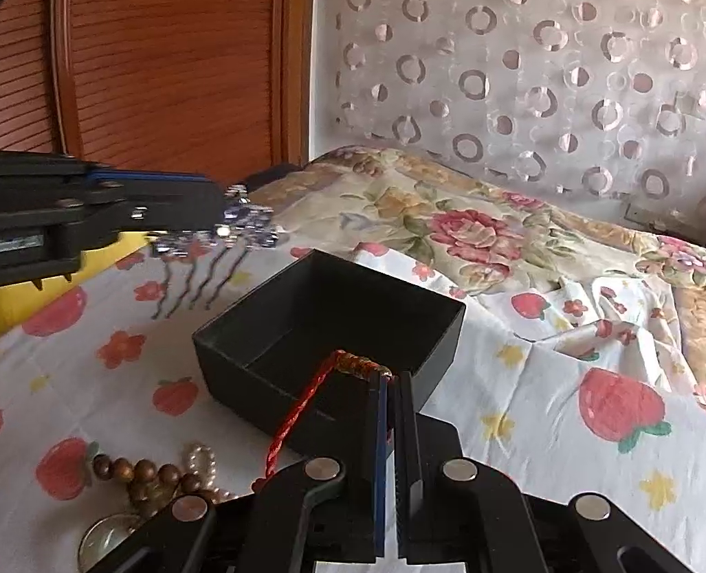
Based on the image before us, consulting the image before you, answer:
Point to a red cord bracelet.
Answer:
(304, 402)

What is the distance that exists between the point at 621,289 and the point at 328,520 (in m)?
1.008

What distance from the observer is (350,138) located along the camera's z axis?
222.3 cm

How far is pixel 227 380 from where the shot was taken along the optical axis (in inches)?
9.35

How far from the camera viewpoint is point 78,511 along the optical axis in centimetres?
19.2

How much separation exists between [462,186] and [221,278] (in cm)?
104.9

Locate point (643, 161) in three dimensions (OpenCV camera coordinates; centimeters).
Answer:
(129.9, -57.1, 152.8)

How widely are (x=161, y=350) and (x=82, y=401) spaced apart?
0.080 meters

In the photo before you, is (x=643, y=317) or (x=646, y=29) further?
(x=646, y=29)

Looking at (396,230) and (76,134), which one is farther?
(396,230)

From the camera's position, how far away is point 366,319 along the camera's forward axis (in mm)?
314

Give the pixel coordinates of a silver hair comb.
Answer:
[227, 236]

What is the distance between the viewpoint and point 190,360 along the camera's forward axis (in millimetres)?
307

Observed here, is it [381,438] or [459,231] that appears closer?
[381,438]

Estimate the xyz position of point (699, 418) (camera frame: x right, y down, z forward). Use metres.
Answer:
(0.272, 0.108, 0.241)

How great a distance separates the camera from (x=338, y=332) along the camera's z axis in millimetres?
326

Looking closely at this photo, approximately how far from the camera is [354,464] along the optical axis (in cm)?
8.4

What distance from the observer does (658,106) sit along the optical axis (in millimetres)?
1371

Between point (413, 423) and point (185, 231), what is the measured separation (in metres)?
0.101
